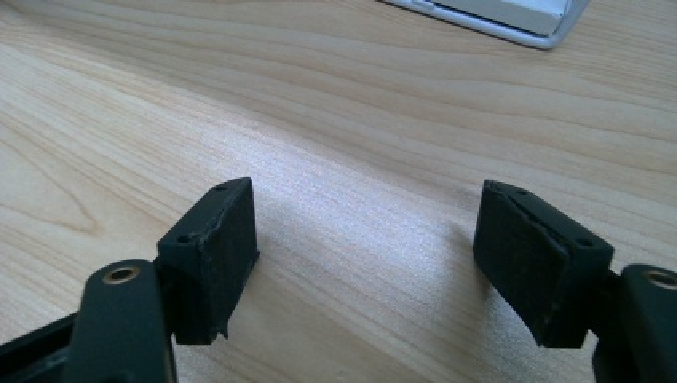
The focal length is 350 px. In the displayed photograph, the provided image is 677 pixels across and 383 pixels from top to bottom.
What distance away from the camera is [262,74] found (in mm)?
140

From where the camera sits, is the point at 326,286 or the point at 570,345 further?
the point at 326,286

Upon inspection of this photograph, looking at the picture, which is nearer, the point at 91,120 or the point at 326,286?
the point at 326,286

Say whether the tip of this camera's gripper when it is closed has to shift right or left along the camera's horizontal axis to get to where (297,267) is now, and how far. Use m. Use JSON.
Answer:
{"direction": "left", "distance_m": 0.021}

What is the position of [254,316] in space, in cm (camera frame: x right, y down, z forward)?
(-2.3, 3.5, 9.6)

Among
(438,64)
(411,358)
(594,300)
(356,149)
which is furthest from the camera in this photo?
(438,64)

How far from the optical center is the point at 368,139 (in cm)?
12.5

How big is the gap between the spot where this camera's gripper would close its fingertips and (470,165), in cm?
4.1

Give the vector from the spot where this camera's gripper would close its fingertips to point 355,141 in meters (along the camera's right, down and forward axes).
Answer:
(-0.003, -0.024, 0.012)

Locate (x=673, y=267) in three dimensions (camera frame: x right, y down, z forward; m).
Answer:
(0.100, 0.023, 0.103)

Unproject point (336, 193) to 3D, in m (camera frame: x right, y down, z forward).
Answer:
(-0.001, 0.001, 0.114)

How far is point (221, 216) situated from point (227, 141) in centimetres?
6.4

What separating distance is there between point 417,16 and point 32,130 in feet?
0.53

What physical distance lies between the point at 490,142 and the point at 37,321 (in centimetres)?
15.0

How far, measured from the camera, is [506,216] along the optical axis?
0.08 metres

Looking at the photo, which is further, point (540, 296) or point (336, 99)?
point (336, 99)

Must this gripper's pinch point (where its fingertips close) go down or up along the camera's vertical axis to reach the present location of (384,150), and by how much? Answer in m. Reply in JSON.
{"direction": "up", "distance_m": 0.021}

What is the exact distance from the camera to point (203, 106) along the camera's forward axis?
13.2cm

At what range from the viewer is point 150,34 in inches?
5.99

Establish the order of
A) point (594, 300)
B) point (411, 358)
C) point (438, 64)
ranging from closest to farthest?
point (594, 300), point (411, 358), point (438, 64)

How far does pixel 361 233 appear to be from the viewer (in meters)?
0.11

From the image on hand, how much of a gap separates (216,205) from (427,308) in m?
0.06

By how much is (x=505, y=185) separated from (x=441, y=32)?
0.316 feet

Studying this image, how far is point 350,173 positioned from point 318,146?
1.6 centimetres

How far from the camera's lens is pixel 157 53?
0.480 ft

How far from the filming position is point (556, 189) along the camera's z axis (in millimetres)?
115

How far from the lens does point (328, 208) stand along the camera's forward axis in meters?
0.11
